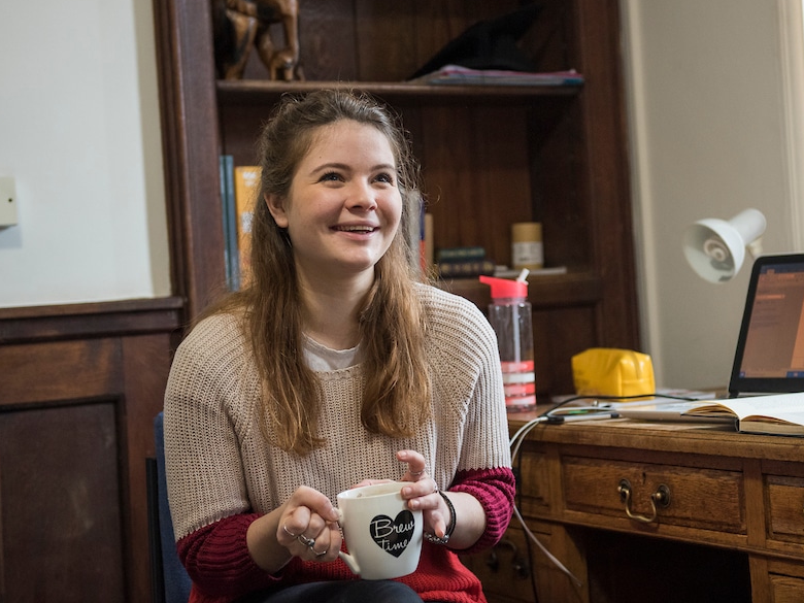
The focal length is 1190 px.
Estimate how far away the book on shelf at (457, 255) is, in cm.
288.9
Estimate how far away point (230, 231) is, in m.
2.611
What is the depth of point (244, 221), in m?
2.615
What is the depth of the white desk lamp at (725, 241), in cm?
227.9
